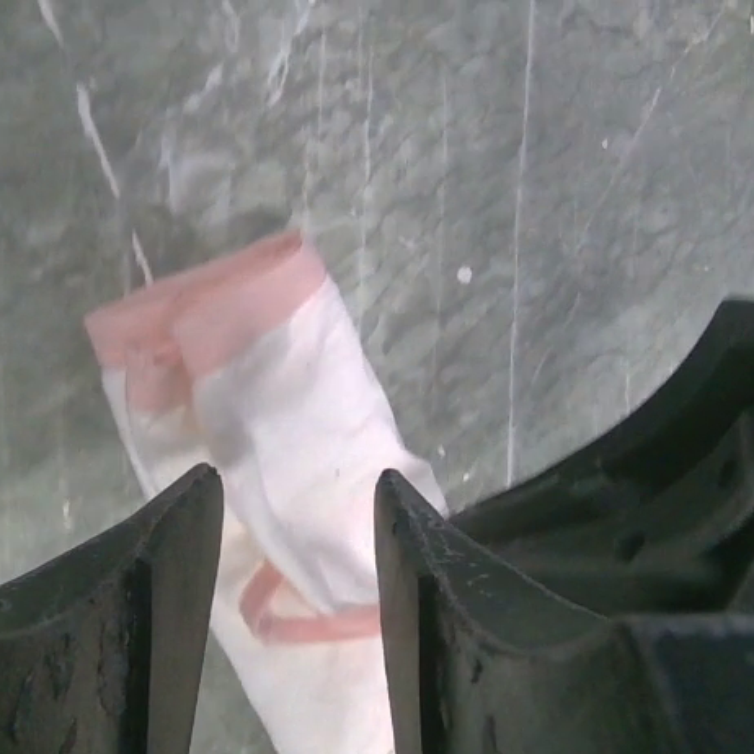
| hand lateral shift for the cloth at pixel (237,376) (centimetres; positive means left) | 2 |
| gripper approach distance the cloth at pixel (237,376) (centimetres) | 5 |
